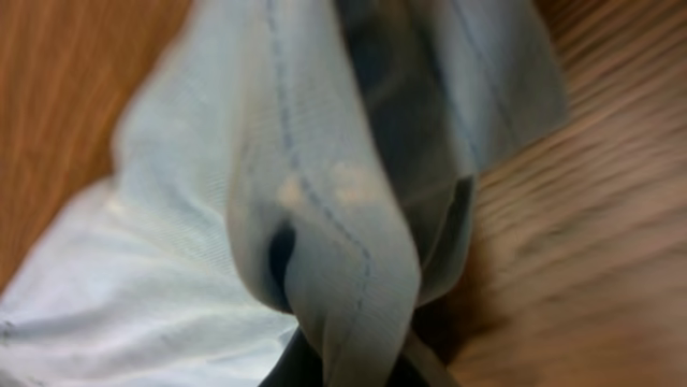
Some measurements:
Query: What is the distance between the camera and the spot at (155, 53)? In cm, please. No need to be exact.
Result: 10 cm
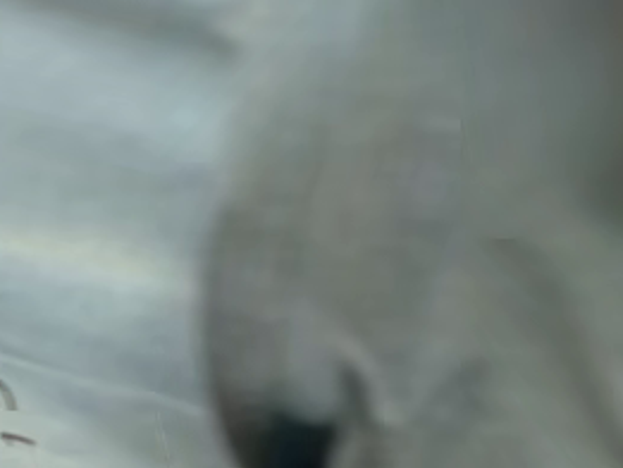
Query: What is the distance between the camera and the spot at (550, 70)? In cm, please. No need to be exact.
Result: 14 cm
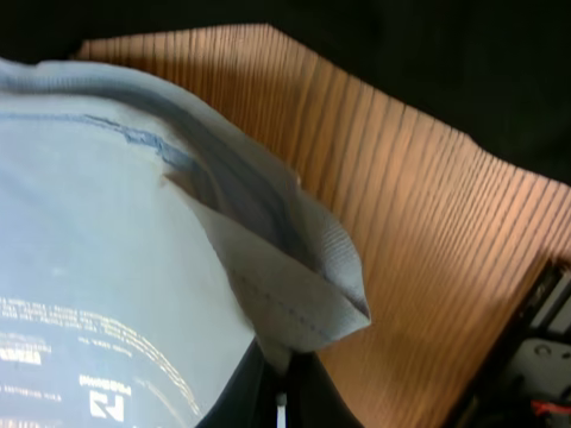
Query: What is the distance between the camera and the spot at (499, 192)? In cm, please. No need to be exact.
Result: 26 cm
